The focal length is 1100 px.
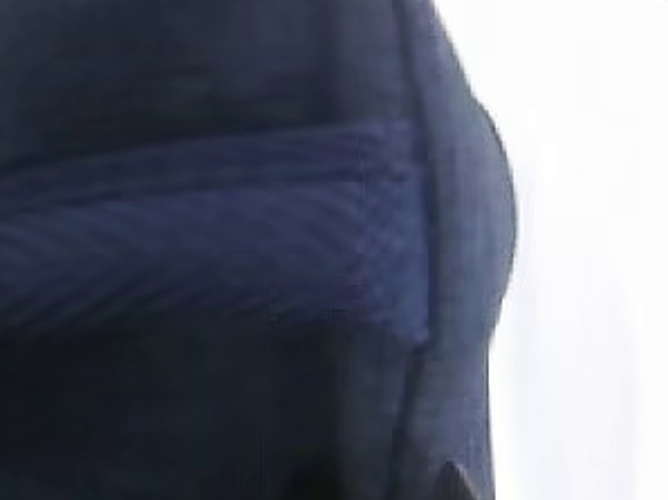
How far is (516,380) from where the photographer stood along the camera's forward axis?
0.507 m

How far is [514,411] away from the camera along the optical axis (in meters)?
0.505

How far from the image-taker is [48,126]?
0.370ft

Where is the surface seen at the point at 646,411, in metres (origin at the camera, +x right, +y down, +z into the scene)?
(0.172, 0.089, 0.604)

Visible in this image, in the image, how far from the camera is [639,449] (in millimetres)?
594

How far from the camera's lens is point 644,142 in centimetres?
62.9

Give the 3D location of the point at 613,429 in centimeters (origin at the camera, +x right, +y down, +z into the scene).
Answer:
(14.5, 9.3, 57.2)

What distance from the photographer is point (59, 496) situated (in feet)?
0.384

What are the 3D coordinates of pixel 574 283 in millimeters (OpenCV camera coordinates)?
(122, 17, 554)

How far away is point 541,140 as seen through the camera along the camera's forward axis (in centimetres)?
54.2

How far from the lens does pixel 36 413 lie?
11.6 centimetres

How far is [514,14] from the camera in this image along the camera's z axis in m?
0.532
